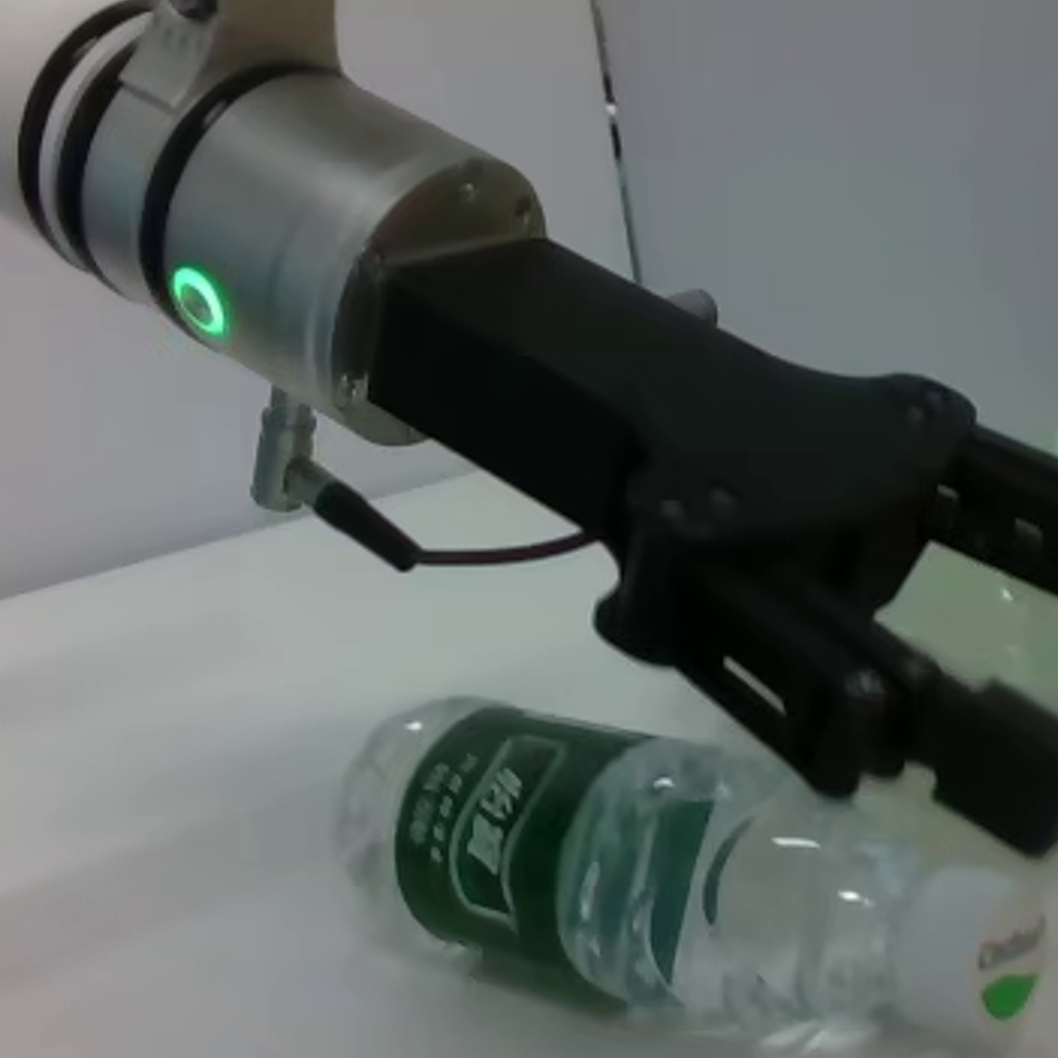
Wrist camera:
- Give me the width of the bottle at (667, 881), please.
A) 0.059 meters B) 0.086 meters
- A
